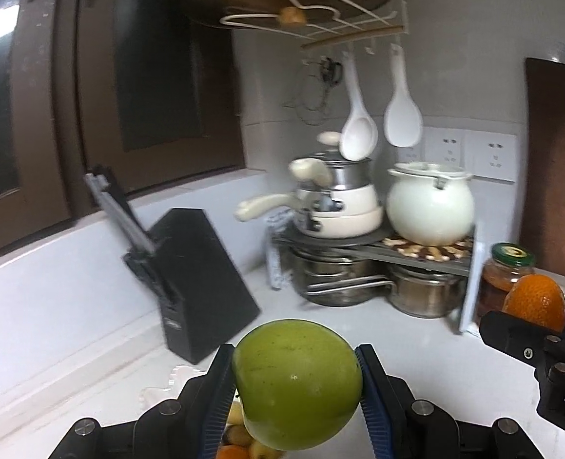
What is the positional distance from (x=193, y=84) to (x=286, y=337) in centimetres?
61.8

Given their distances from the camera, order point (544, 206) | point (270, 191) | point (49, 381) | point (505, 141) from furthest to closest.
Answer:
point (270, 191) → point (505, 141) → point (544, 206) → point (49, 381)

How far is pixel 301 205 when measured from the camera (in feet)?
1.664

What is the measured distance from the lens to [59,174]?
0.357m

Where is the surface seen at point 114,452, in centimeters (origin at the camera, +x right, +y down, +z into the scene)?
(-4.6, 5.6, 5.3)

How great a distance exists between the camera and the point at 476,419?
25.7cm

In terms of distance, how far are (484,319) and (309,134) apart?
1.879 feet

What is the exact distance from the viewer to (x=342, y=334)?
0.474 metres

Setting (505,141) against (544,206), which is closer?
(544,206)

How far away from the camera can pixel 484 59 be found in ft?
1.311

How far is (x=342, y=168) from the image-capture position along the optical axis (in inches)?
19.90

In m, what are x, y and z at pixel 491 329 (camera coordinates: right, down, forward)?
(0.103, 0.046, 0.116)

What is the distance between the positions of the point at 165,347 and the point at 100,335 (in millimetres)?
123

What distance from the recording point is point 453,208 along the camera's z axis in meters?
0.420

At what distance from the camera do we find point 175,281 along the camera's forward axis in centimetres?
39.2

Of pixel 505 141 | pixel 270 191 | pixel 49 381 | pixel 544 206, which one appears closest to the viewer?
pixel 49 381

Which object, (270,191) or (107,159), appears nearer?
(107,159)

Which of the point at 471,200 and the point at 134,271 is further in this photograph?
the point at 471,200

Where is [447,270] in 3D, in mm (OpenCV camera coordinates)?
(247, 54, 400)

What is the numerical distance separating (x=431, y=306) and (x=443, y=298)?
2.7 centimetres

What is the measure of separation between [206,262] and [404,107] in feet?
1.352

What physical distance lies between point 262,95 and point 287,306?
44.9 cm

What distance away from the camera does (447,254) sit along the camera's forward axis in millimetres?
429
